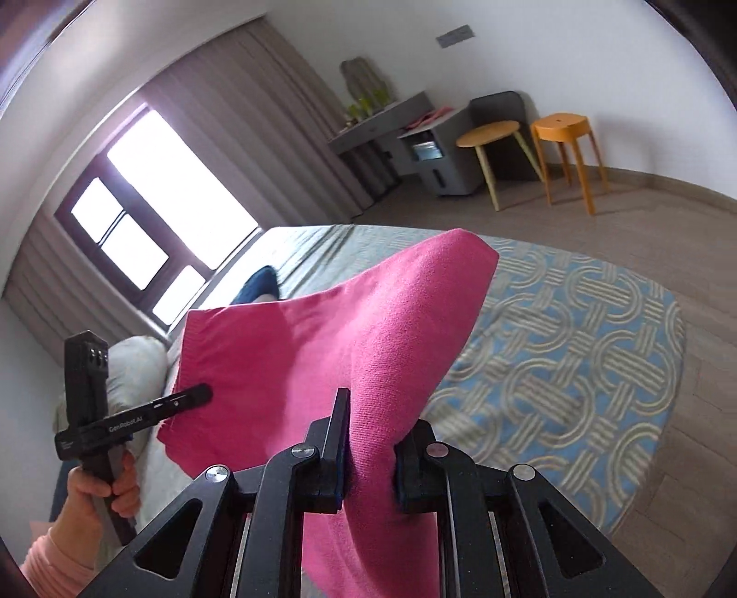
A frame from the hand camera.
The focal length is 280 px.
With the point at (x=459, y=285) set to zero depth, the point at (x=174, y=184) sits at 1679 millimetres.
From the viewpoint of this photo, the point at (x=366, y=444) is 82 millimetres away.
In the comparison between the point at (x=273, y=260) and the point at (x=525, y=183), the closer to the camera is the point at (x=273, y=260).
The point at (x=596, y=423) and the point at (x=459, y=285) sit about 174 millimetres from each other.
The point at (x=472, y=371) appears at a camera distance of 261 millimetres.
The range from the camera to the point at (x=596, y=423) is 156 millimetres.
